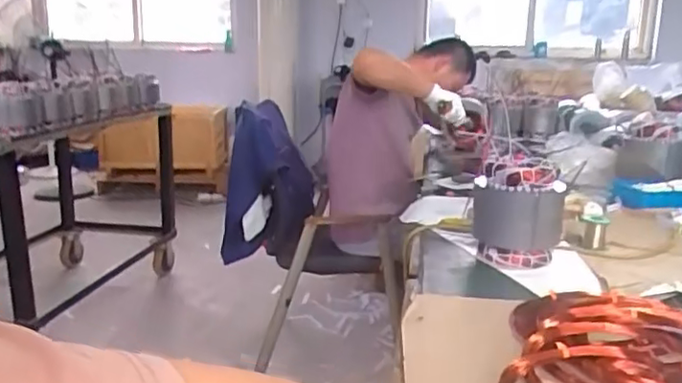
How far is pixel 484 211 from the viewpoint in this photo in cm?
123.8

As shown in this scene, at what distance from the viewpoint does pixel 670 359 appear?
0.75 meters

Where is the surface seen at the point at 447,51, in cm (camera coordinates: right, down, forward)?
(39.2, -51.5, 227.2)

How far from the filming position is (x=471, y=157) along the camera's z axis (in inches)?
90.98

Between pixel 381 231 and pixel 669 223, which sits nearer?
pixel 669 223

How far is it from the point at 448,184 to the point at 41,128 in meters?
1.54

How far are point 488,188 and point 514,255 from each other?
0.447 feet

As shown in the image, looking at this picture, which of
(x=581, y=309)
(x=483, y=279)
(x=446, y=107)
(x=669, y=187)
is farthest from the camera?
(x=446, y=107)

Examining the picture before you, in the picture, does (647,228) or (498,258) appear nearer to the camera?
(498,258)

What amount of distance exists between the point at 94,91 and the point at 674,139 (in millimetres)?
2129

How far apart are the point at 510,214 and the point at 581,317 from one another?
0.40 m

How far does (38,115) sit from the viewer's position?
2.29 m

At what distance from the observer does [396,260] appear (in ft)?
7.37

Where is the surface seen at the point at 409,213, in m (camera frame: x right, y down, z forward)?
(0.179, 0.056, 1.621)

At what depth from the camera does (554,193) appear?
45.60 inches

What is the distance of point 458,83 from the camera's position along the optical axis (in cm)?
238.3

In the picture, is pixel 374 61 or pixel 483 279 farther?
pixel 374 61

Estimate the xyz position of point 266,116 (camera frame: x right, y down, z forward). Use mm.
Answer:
(-270, -274, 2254)

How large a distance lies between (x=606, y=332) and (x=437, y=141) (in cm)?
189.8

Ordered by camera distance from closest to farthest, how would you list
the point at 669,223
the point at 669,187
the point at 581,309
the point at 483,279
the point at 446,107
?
the point at 581,309, the point at 483,279, the point at 669,223, the point at 669,187, the point at 446,107

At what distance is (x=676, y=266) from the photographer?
118.1 centimetres

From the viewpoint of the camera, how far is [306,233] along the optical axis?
2.27m

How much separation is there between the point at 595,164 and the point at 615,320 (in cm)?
118.5
